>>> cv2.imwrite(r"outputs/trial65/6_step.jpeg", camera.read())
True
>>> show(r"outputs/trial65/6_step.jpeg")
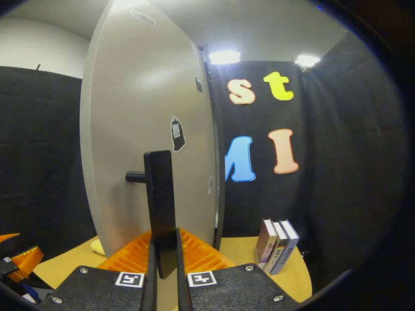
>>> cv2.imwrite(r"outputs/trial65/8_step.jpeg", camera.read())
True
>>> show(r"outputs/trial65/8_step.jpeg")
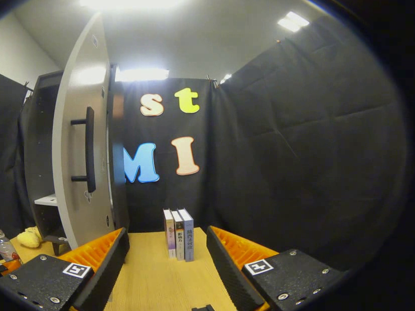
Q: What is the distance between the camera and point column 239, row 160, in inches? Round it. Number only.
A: 39
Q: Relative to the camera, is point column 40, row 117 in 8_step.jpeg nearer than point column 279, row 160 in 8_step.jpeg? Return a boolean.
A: True
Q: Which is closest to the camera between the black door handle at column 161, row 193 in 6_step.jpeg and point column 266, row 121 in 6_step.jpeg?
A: black door handle at column 161, row 193 in 6_step.jpeg
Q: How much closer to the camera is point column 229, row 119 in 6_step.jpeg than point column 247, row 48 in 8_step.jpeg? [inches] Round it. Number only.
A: 33
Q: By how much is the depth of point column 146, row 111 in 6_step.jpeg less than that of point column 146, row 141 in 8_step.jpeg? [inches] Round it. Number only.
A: 34
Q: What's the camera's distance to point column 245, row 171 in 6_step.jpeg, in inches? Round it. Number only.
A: 38
